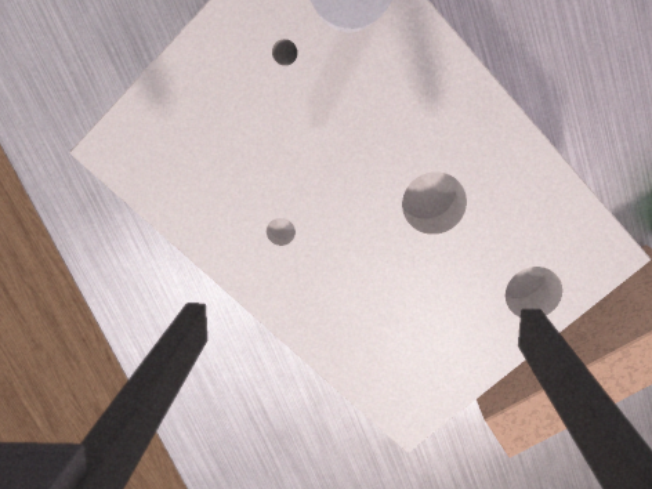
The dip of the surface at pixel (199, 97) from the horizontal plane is 0°.
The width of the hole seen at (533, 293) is 1.9 cm.
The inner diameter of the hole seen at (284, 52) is 0.8 cm.
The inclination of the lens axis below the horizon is 70°.
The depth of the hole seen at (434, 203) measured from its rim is 1.7 cm.
